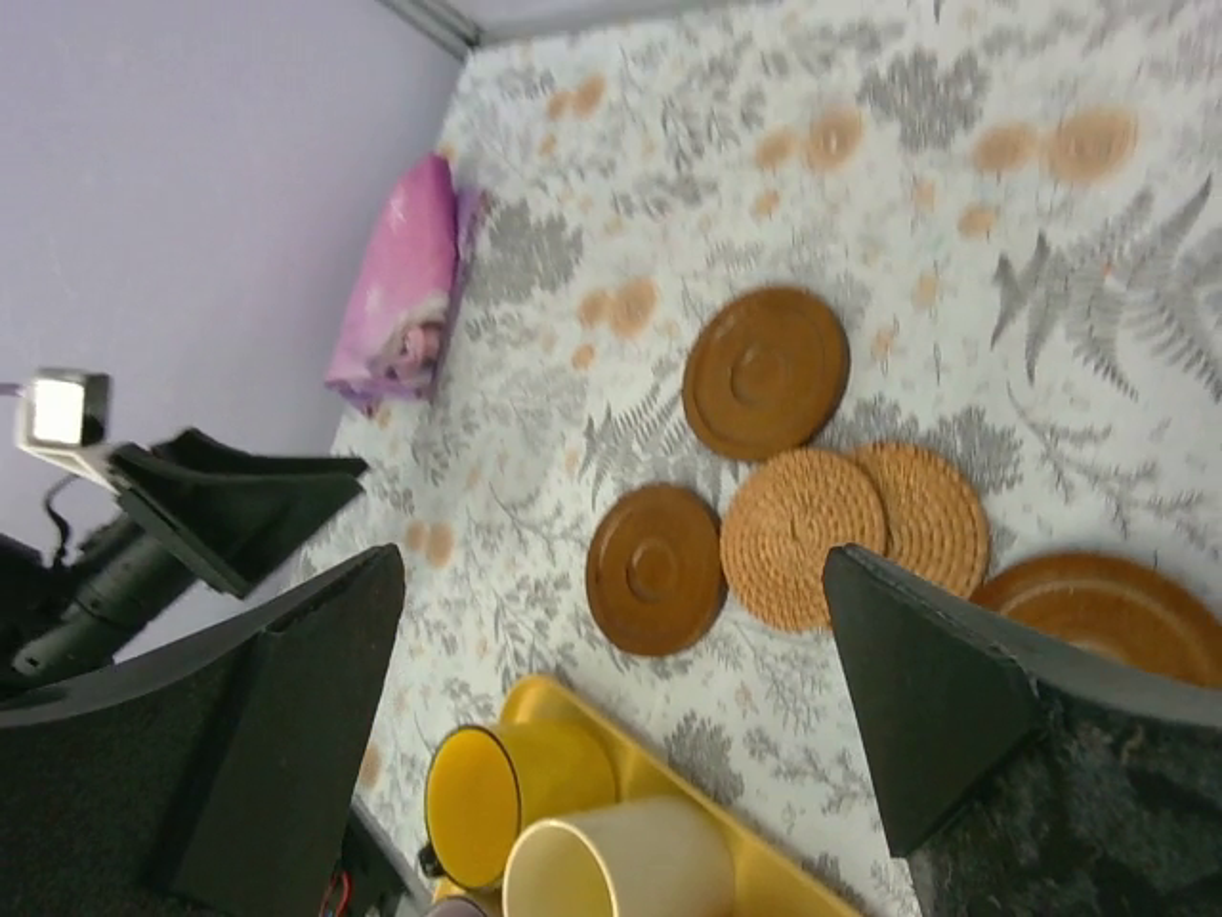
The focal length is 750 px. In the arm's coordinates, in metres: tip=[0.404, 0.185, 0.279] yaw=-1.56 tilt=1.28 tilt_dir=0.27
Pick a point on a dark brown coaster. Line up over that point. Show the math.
Dark brown coaster: pixel (655, 583)
Spot straight below the gripper: (1001, 642)
Gap right in the picture: about -0.194 m
Gap up in the picture: about 0.048 m
Picture right, in the arm's axes = (cos(yaw), sin(yaw)) = (cos(-1.56), sin(-1.56)) = (0.011, -1.000)
Picture up, in the arm's axes = (-sin(yaw), cos(yaw)) = (1.000, 0.011)
Move = gap right * picture right + gap up * picture up = -0.194 * (0.011, -1.000) + 0.048 * (1.000, 0.011) = (0.046, 0.195) m
Goal = tip + move = (0.404, 0.185) + (0.046, 0.195) = (0.450, 0.380) m
Distance to move = sqrt(0.046^2 + 0.195^2) = 0.200 m
Already lined up (within 0.02 m)? 0.200 >= 0.02, so no
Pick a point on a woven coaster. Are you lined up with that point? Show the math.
Woven coaster: pixel (936, 514)
Spot straight below the gripper: (1001, 642)
Gap right in the picture: about -0.018 m
Gap up in the picture: about 0.062 m
Picture right, in the arm's axes = (cos(yaw), sin(yaw)) = (cos(-1.56), sin(-1.56)) = (0.011, -1.000)
Picture up, in the arm's axes = (-sin(yaw), cos(yaw)) = (1.000, 0.011)
Move = gap right * picture right + gap up * picture up = -0.018 * (0.011, -1.000) + 0.062 * (1.000, 0.011) = (0.062, 0.019) m
Goal = tip + move = (0.404, 0.185) + (0.062, 0.019) = (0.466, 0.204) m
Distance to move = sqrt(0.062^2 + 0.019^2) = 0.065 m
Lined up (within 0.02 m)? 0.065 >= 0.02, so no
